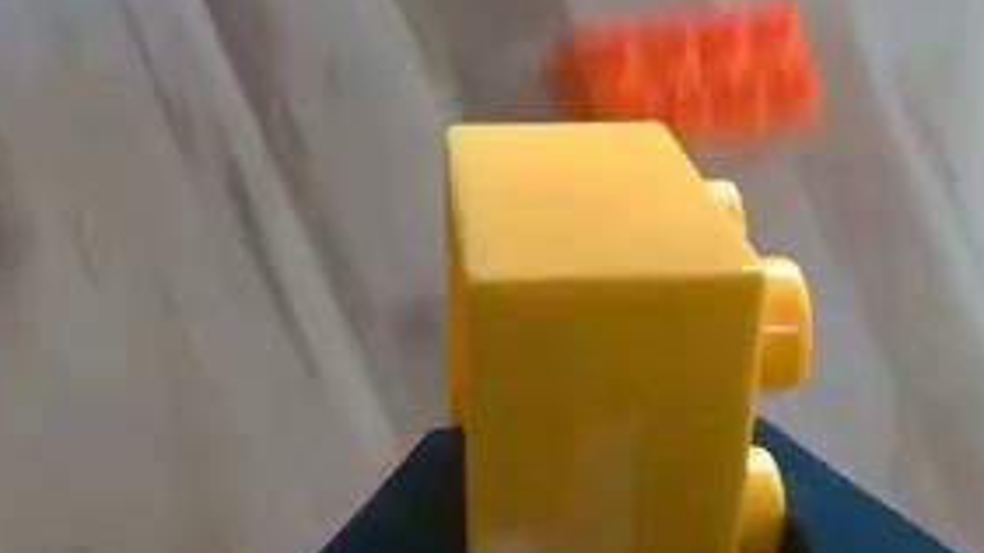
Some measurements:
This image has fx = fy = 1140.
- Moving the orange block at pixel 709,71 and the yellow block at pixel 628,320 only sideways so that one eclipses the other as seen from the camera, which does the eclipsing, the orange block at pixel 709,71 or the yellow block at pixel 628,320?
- The yellow block.
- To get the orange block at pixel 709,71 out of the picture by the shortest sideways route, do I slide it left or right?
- Right.
